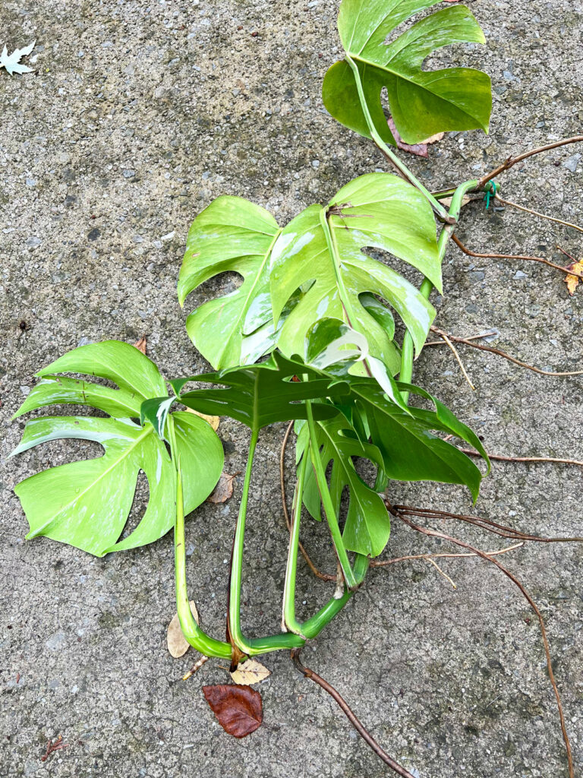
Q1. What's the z-distance of the small dried leaf fragment at pixel [235, 708] from the camera in inches? Number only.
A1. 29.7

Q2. What is the depth value of the yellow dried leaf at pixel [177, 636] in inches? Number only.
A2. 31.0

Q3. Which is more close to camera, point [341, 367] or point [522, 334]?
A3. point [341, 367]

